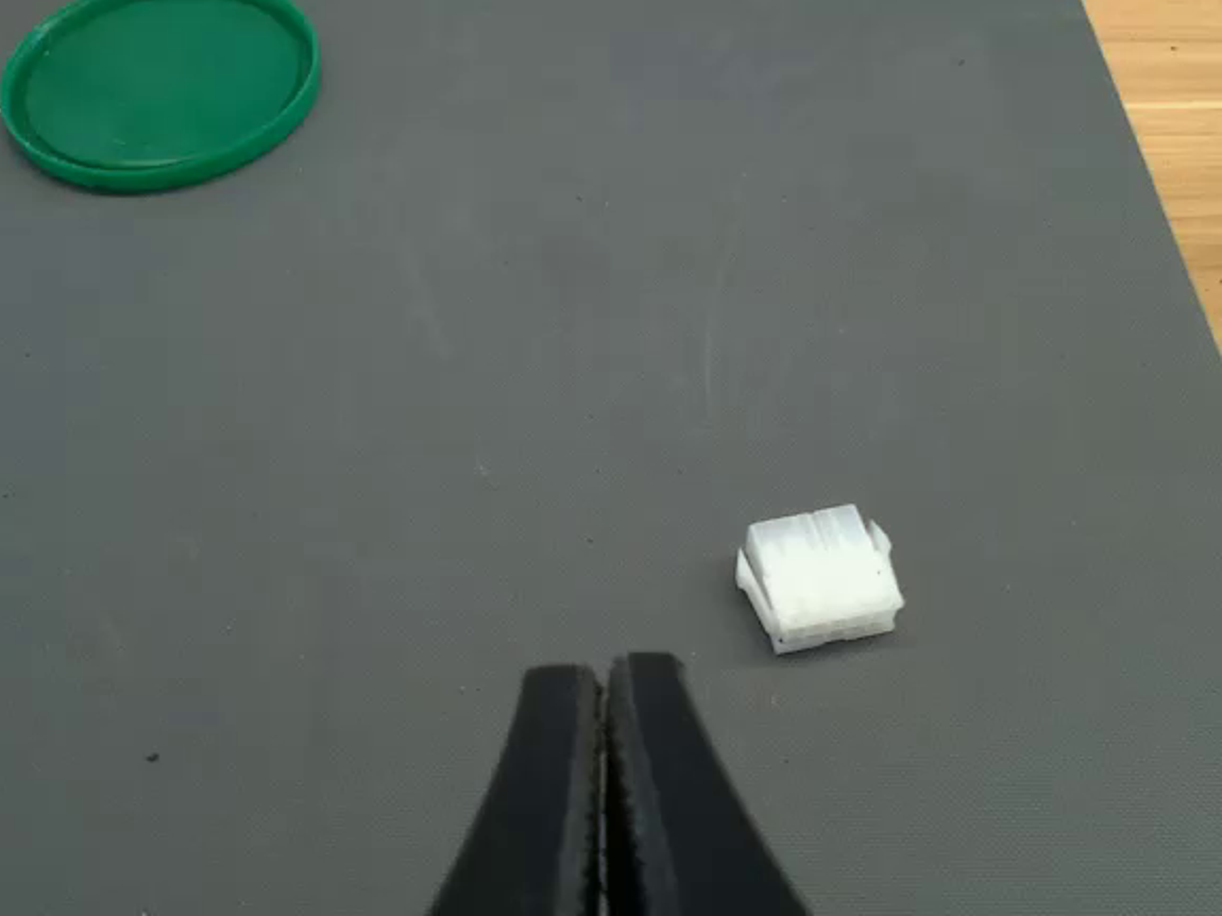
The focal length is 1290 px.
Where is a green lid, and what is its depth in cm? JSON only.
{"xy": [162, 81], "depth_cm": 36.7}
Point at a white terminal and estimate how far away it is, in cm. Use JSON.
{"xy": [812, 570], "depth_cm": 25.7}
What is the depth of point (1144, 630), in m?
0.260
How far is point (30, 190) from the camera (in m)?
0.346
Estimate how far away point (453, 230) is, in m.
0.332
